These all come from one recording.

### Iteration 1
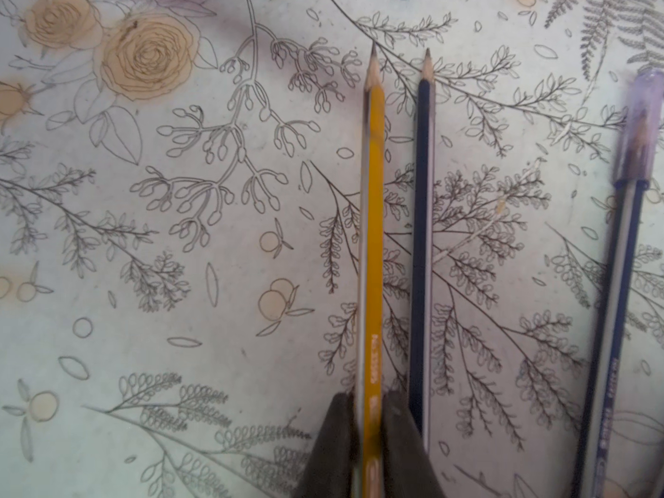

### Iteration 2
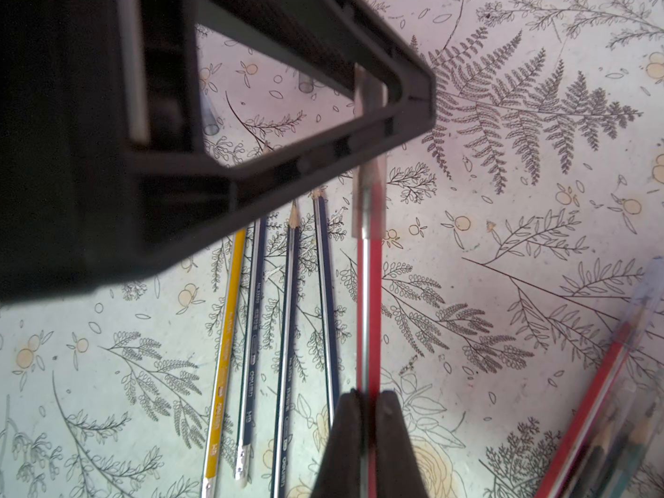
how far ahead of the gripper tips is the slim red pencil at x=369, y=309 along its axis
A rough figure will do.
13 mm
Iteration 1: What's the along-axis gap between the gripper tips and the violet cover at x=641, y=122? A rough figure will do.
65 mm
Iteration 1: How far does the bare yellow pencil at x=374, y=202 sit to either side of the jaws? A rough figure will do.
2 mm right
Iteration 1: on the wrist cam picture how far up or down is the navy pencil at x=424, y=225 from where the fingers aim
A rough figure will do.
40 mm up
